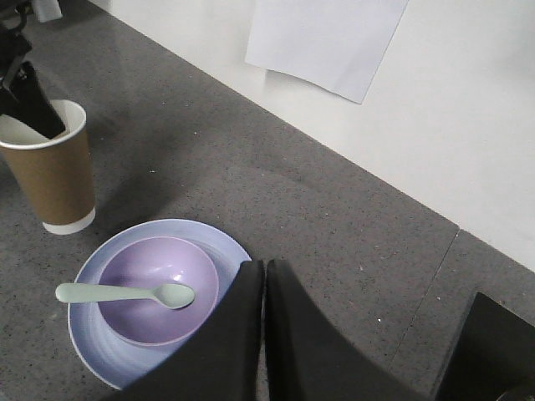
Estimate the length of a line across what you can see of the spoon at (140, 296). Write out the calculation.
True size ~ 15.7 cm
Opposite edges: (56, 296), (194, 296)
Size in pixels = 194 - 56 = 138 px
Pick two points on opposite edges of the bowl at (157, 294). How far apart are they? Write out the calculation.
True size ~ 12.1 cm
Opposite edges: (156, 345), (160, 237)
Size in pixels = sqrt((160 - 156)**2 + (345 - 237)**2) = 108 px
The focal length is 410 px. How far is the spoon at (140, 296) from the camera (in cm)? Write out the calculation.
Distance from the camera = focal length * true size / size in pixels = 410 * 15.7 / 138 = 46.6 cm
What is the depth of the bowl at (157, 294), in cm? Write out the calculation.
Distance from the camera = focal length * true size / size in pixels = 410 * 12.1 / 108 = 45.9 cm
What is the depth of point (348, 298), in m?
0.546
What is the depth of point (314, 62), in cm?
64.0
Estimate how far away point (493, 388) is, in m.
0.495
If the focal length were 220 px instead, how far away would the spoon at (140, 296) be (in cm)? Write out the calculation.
Distance from the camera = focal length * true size / size in pixels = 220 * 15.7 / 138 = 25.0 cm
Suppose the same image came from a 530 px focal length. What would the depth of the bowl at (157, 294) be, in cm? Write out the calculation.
Distance from the camera = focal length * true size / size in pixels = 530 * 12.1 / 108 = 59.4 cm
